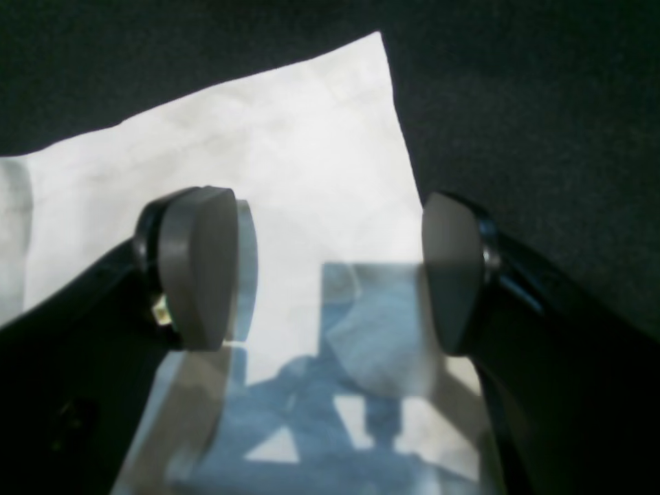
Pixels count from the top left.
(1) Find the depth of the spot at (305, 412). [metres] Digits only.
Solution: 0.123
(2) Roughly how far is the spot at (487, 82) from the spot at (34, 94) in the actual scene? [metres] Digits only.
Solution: 0.148
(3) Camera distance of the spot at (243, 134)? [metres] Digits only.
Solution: 0.121
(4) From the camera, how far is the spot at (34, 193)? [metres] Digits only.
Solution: 0.128
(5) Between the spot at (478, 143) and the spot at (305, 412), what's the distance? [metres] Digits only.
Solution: 0.101
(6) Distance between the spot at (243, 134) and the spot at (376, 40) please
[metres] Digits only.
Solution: 0.050
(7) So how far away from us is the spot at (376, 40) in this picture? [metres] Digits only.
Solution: 0.115
